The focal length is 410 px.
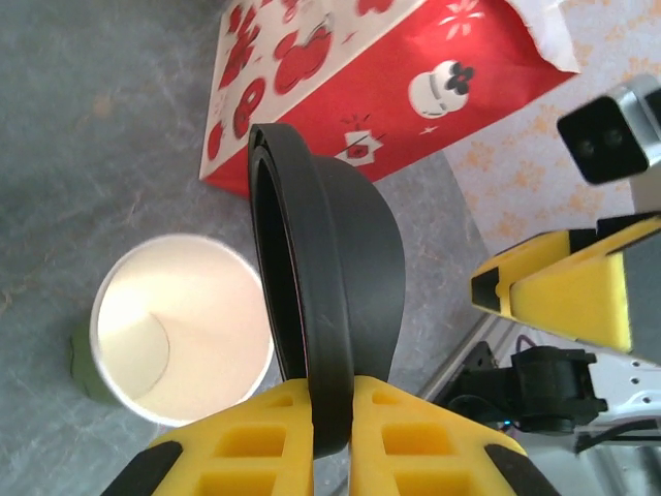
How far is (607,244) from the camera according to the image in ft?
0.52

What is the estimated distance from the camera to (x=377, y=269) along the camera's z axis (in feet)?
0.32

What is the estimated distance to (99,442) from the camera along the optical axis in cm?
24.0

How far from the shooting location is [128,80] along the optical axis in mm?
328

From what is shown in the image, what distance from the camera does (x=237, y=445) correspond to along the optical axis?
7.1 cm

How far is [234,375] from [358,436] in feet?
0.51

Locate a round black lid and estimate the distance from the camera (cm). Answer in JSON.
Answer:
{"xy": [336, 279], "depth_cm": 7.4}

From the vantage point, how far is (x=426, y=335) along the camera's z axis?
0.51 metres

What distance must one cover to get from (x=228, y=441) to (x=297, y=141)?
60mm

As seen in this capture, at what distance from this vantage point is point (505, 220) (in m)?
0.74

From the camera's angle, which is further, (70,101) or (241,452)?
(70,101)

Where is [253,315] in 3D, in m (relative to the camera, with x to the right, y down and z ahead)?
(-0.039, 0.036, 0.220)

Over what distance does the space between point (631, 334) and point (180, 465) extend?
5.99 inches

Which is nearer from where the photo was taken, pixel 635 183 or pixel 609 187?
pixel 635 183

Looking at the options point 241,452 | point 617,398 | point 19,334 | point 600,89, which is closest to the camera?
point 241,452

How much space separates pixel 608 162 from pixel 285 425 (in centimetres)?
21.1

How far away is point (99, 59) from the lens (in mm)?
316

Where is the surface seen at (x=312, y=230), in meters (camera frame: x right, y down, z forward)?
(-0.002, -0.003, 0.075)
